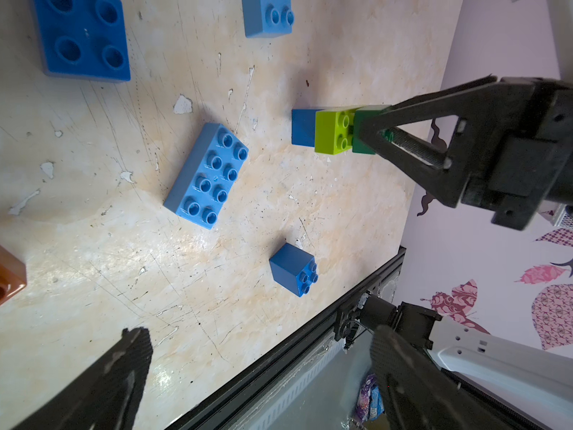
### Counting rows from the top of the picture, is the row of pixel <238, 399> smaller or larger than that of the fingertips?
larger

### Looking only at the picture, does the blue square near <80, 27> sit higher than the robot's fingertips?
yes

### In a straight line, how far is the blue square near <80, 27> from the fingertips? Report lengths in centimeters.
14.0

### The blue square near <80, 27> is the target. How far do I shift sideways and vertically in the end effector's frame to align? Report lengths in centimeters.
left by 7.4 and up by 10.5

